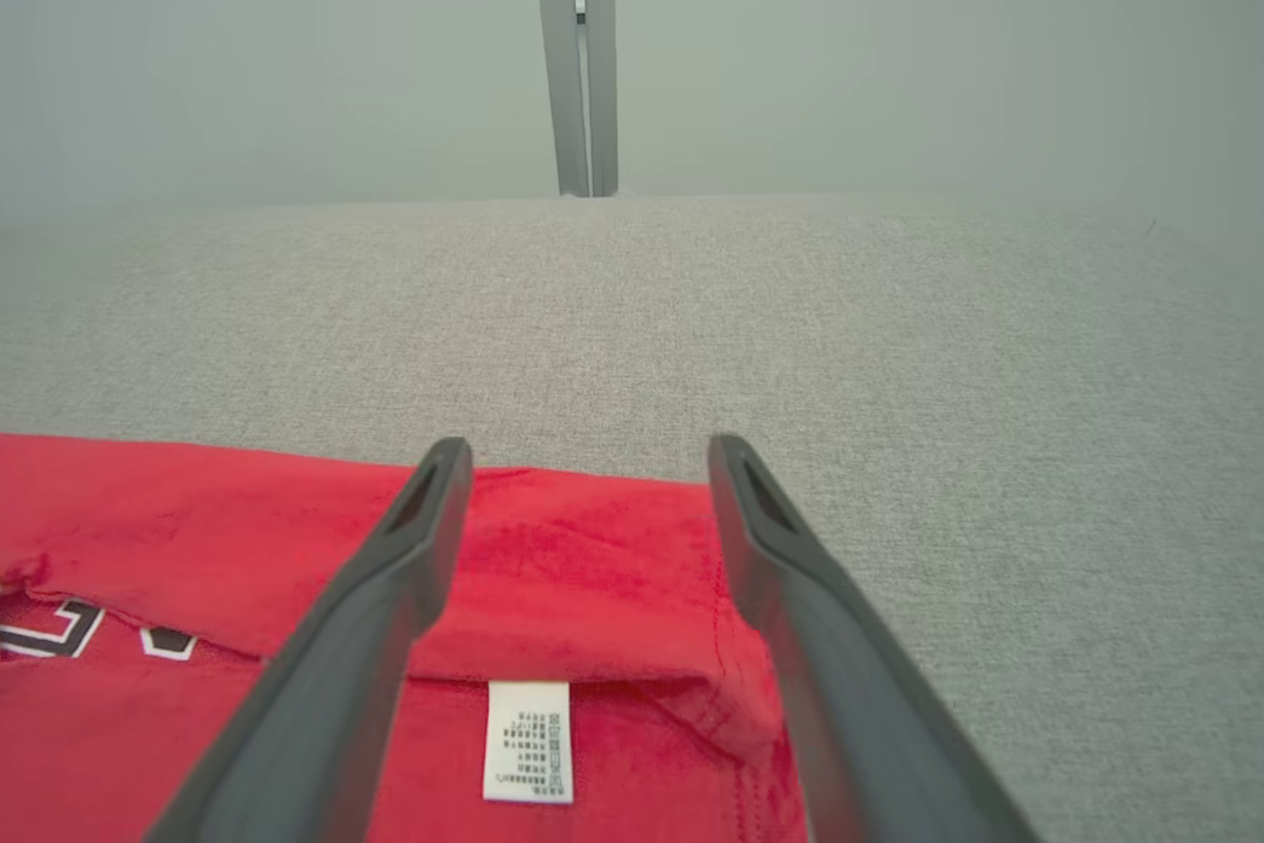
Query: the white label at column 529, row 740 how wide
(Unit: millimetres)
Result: 25
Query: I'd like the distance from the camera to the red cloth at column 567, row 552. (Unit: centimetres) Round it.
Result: 20
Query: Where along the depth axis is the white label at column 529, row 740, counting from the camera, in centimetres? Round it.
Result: 17
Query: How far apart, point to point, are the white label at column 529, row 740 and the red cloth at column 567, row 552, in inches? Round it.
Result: 2
